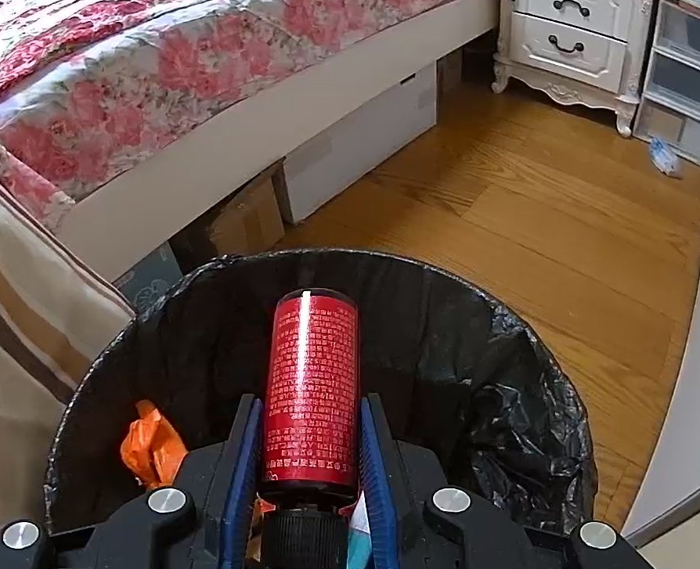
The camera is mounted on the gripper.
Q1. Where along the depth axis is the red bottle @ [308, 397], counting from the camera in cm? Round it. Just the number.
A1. 11

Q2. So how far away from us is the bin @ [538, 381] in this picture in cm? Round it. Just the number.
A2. 23

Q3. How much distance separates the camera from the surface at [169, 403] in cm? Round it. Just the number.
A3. 29

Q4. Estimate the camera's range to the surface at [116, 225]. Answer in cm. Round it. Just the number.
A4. 72

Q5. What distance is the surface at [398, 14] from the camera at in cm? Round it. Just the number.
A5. 104

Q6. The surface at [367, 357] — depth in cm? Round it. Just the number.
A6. 30

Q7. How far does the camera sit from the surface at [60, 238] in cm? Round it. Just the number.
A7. 64

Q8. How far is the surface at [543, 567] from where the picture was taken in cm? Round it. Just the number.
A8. 6

